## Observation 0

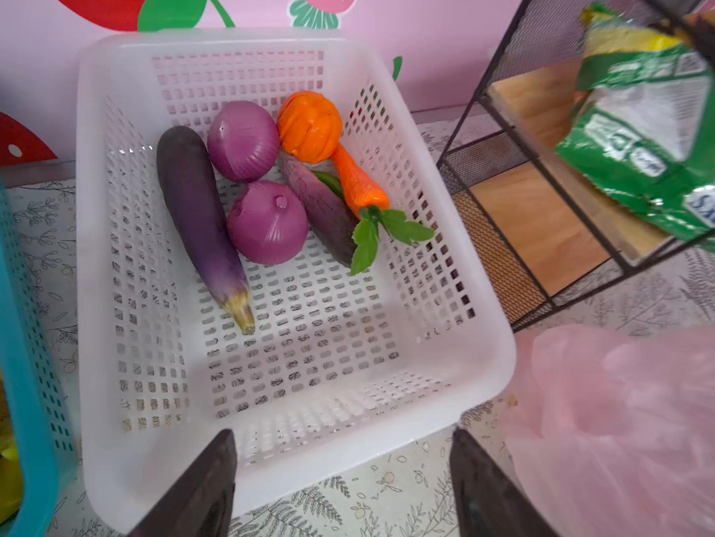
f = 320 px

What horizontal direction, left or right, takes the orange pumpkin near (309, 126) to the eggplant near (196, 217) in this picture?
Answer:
Left
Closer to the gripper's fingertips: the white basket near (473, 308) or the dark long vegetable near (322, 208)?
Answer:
The white basket
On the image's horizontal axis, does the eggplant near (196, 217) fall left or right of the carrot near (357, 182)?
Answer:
Left
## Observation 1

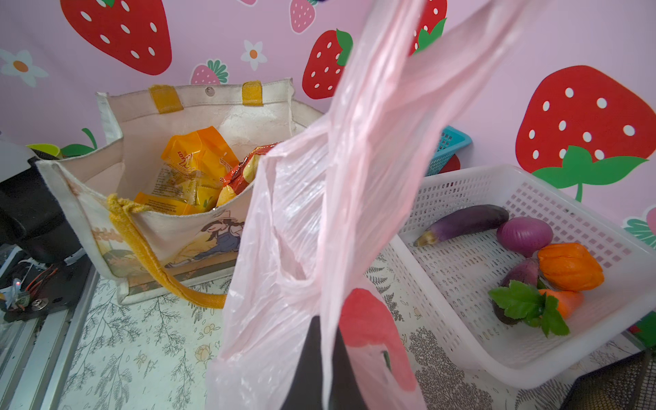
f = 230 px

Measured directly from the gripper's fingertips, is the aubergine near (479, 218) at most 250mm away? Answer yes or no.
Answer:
No
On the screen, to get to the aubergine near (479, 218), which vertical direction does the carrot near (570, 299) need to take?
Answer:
Up
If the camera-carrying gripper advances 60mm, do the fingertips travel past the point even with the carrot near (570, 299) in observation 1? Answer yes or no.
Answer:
No
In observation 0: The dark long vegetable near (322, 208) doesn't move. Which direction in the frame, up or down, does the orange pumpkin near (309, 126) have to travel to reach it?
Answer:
Down
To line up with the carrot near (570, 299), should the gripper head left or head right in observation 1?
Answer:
Right
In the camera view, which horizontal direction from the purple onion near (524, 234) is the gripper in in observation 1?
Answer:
Left
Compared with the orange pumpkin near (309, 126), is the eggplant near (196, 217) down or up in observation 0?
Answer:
Down
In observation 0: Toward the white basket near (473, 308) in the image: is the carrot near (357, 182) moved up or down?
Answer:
Down
